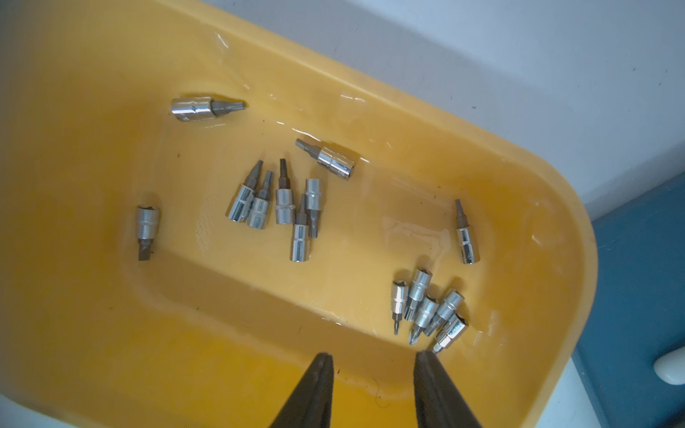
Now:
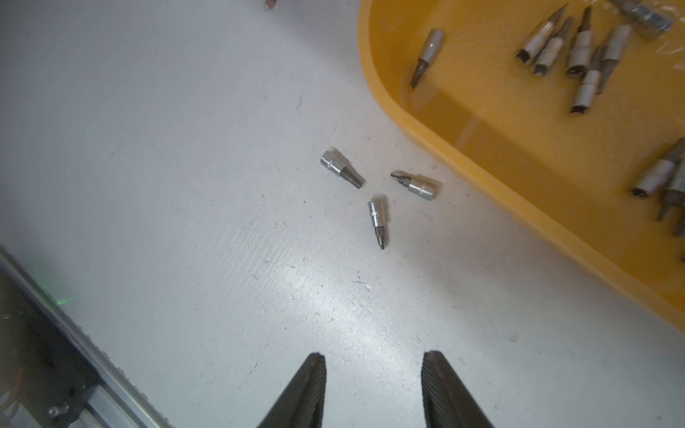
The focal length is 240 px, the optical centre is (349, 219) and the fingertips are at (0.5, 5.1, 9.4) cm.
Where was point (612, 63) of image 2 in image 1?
[314, 214]
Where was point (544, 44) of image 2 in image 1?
[250, 205]
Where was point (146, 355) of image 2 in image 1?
out of view
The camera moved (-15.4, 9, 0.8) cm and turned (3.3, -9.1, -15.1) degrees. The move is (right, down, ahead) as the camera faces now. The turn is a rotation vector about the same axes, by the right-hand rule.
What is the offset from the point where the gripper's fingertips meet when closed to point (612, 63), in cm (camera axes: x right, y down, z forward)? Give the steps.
Match in image 1: (314, 214)
Lens distortion: small
With the camera's turn undone = (314, 214) rotated by (-3.3, 9.1, 15.1) degrees = (353, 224)
Disparity in x = 353 - 612 = -259 px
Pixels from centre = 353 - 349 = 4 px
Depth = (focal length * move right - pixels from centre * move ahead) / disparity = (240 * (-15.4) - 4 * 0.8) / (-259) = (-3696 - 3.2) / (-259) = -3699.2 / (-259) = 14.3 cm
Right of the camera: about 15.7 cm
Down from the camera: about -8.8 cm
From the fingertips = (right, down, depth) - fingertips = (15.7, -8.8, 14.3) - (0.5, 5.1, 9.4) = (15.2, -13.9, 4.9) cm
Would closing now pinch that exact spot? no
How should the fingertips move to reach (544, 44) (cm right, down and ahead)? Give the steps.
Match in image 1: (250, 205)
Lens distortion: small
With the camera's turn undone = (250, 205) rotated by (-3.3, 9.1, 15.1) degrees = (297, 200)
Disparity in x = 297 - 544 = -247 px
Pixels from centre = 297 - 349 = -52 px
Depth = (focal length * move right - pixels from centre * move ahead) / disparity = (240 * (-15.4) - (-52) * 0.8) / (-247) = (-3696 - (-41.6)) / (-247) = -3654.4 / (-247) = 14.8 cm
Right of the camera: about 12.1 cm
Down from the camera: about -10.2 cm
From the fingertips = (right, down, depth) - fingertips = (12.1, -10.2, 14.8) - (0.5, 5.1, 9.4) = (11.6, -15.3, 5.4) cm
Would closing now pinch that exact spot? no
